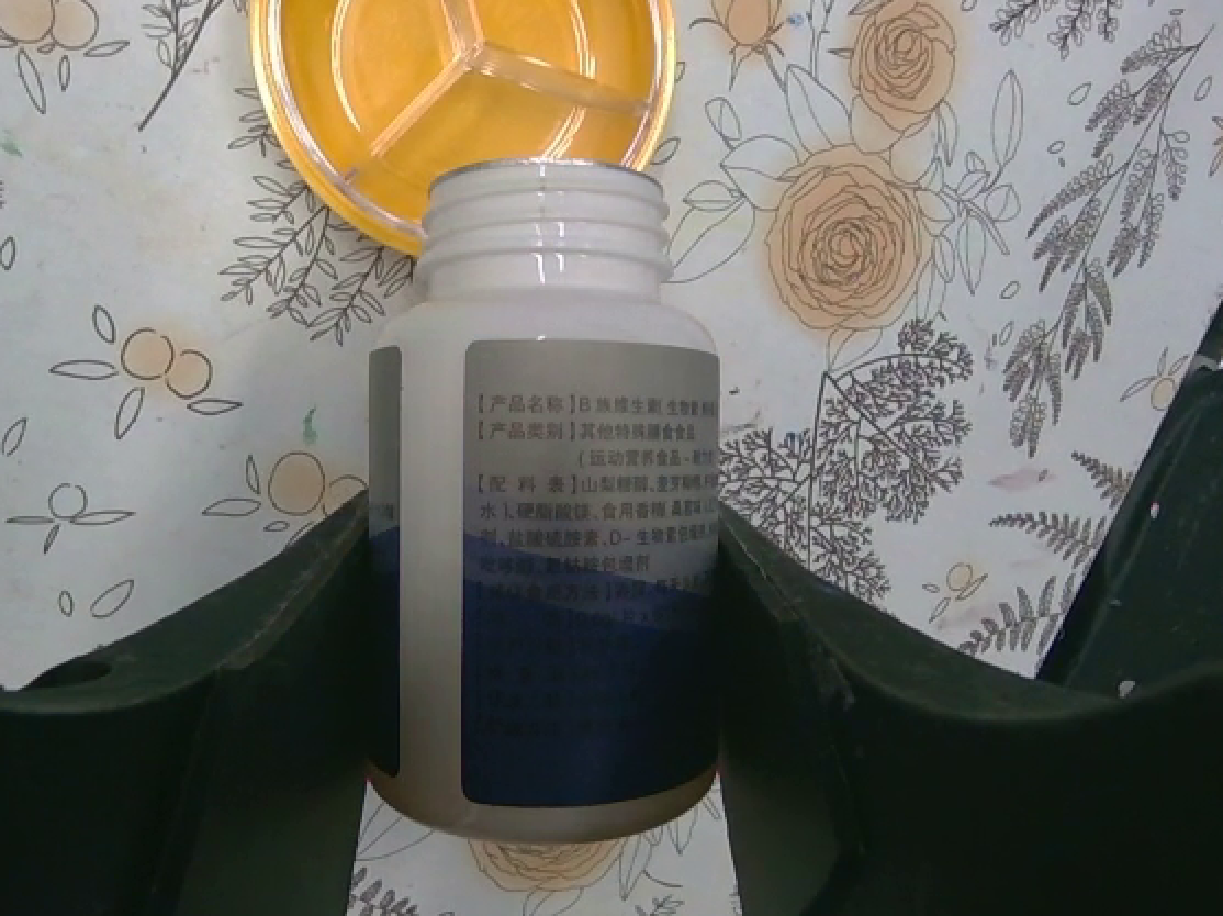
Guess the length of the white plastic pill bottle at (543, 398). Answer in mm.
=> 83 millimetres, roughly.
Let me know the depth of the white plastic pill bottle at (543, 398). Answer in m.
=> Its depth is about 0.102 metres.
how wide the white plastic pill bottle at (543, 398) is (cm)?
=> 4.5 centimetres, roughly.
